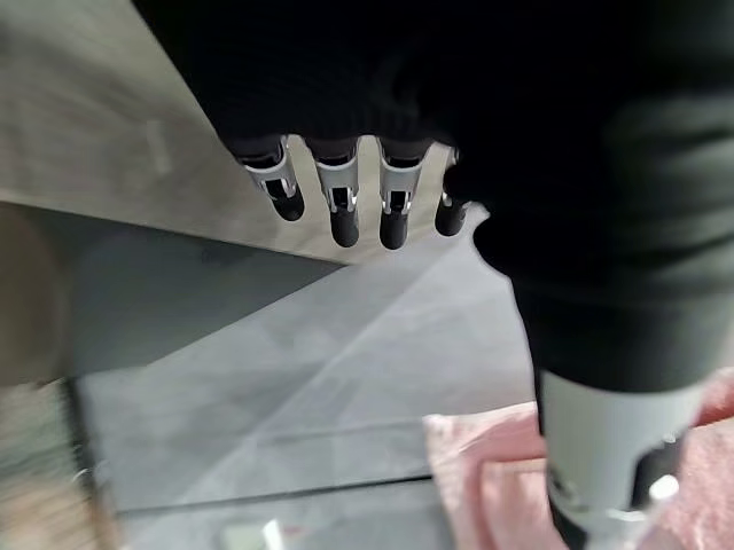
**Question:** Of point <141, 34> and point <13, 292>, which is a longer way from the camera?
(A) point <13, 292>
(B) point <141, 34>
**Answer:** A

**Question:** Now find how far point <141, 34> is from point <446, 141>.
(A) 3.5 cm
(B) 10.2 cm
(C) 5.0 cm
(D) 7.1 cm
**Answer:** D

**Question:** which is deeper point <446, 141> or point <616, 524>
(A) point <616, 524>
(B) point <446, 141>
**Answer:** A

